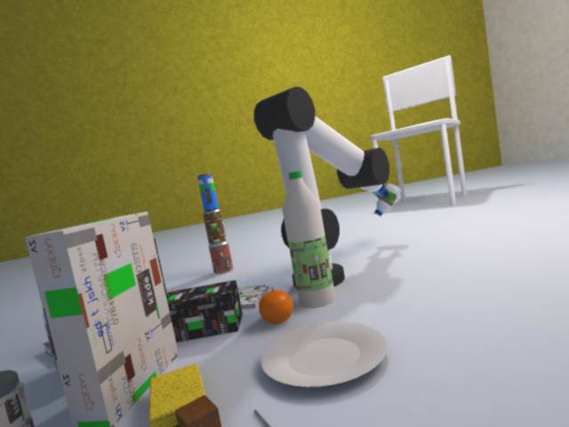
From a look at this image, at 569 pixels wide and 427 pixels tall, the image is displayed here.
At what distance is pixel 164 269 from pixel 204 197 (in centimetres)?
47.7

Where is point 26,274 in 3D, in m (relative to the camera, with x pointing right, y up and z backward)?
(-1.608, -0.379, -2.213)

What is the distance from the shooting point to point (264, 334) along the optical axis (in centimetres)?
71.3

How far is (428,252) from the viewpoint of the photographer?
43.12 inches

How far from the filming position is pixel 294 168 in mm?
908

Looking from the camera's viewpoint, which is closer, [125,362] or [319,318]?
[125,362]

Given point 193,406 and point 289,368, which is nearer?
point 193,406

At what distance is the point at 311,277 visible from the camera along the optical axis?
79.9 centimetres

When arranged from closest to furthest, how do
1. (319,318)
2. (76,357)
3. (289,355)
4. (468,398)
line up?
(468,398), (76,357), (289,355), (319,318)

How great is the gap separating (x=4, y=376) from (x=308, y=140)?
76.3 centimetres

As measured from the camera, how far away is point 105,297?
0.52m

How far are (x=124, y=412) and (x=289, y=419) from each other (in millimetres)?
256

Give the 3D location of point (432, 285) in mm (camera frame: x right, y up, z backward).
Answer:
(341, -165, -818)

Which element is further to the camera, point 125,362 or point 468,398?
point 125,362

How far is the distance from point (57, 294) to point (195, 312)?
30.9 centimetres

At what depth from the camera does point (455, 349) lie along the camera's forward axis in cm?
54.1

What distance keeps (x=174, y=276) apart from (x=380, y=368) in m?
1.05

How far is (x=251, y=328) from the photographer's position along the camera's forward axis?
2.481 ft

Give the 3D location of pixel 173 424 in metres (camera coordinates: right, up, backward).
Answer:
(-0.145, -0.277, -0.466)

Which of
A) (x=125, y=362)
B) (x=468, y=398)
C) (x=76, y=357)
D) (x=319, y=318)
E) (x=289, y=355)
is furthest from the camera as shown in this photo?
(x=319, y=318)

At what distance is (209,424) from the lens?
0.43 m

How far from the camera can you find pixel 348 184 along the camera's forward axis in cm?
108.7

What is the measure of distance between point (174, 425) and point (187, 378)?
7.9 centimetres
